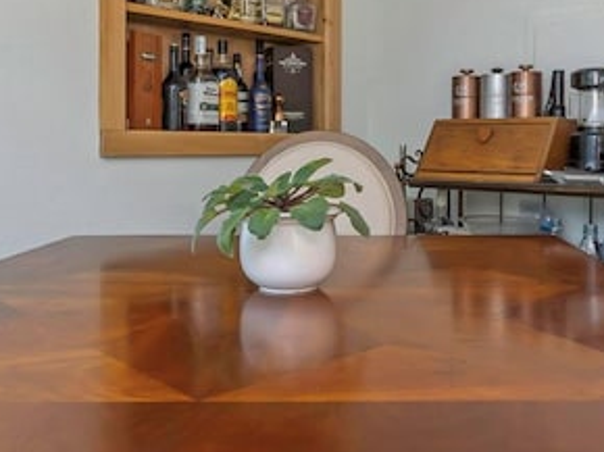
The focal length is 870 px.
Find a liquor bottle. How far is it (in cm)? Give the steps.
Pixel: (203, 92)
Edge pixels: (198, 34), (203, 130)
Apparent size = √((203 - 198)² + (130 - 34)²) = 96 px
Real size ≈ 29.8 cm
Depth = focal length × real size / apparent size = 870 × 29.8 / 96 = 270.1 cm
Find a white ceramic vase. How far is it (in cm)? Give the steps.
Pixel: (288, 257)
Edge pixels: (240, 263), (334, 250)
Apparent size = √((334 - 240)² + (263 - 250)²) = 95 px
Real size ≈ 13.7 cm
Depth = focal length × real size / apparent size = 870 × 13.7 / 95 = 125.5 cm
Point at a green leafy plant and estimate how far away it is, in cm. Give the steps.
Pixel: (278, 203)
Edge pixels: (198, 219), (363, 188)
Apparent size = √((363 - 198)² + (219 - 188)²) = 168 px
Real size ≈ 24.5 cm
Depth = focal length × real size / apparent size = 870 × 24.5 / 168 = 126.9 cm
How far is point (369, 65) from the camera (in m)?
3.243
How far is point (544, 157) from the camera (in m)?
2.371
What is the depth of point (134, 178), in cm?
246.6
